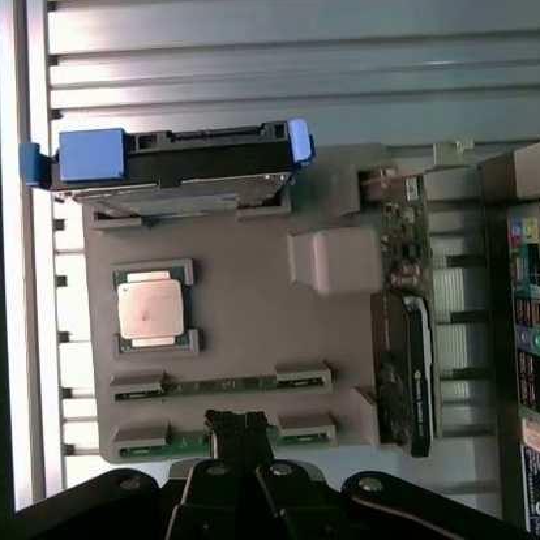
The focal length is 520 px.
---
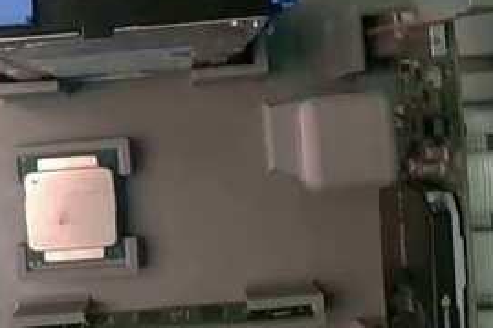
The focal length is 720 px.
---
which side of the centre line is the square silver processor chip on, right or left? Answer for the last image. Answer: Left
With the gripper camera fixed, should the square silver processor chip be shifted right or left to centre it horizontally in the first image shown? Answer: Right
